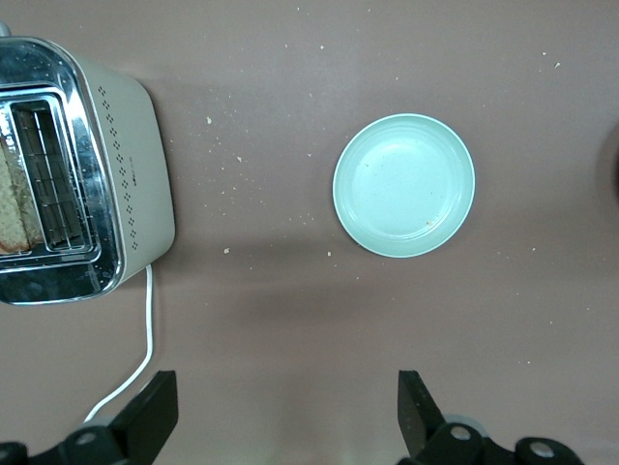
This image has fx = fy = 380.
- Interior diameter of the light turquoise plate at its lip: 184 millimetres
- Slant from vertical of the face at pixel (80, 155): 83 deg
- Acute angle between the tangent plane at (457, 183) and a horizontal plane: 23 deg
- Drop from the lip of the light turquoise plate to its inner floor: 13 millimetres
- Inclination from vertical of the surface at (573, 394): 90 deg
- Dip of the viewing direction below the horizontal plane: 78 deg
